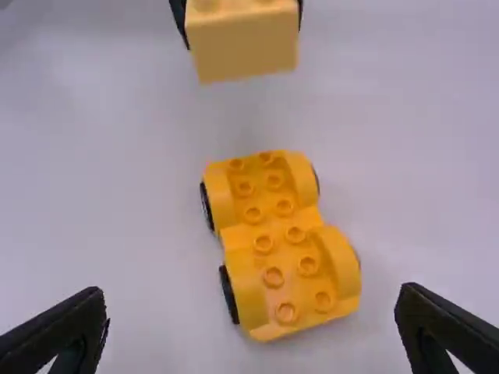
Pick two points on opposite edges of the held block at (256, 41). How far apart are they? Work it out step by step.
Real size ≈ 3.1 cm
Opposite edges: (189, 41), (297, 41)
Size in pixels = 297 - 189 = 108 px
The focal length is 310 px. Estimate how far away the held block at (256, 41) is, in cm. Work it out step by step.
Distance from the camera = focal length · real size / size in pixels = 310 · 3.1 / 108 = 8.9 cm
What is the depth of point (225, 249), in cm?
14.2
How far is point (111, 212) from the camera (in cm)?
17.7
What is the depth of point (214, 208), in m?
0.15
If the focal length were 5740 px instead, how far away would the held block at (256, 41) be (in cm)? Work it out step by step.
Distance from the camera = focal length · real size / size in pixels = 5740 · 3.1 / 108 = 164.8 cm
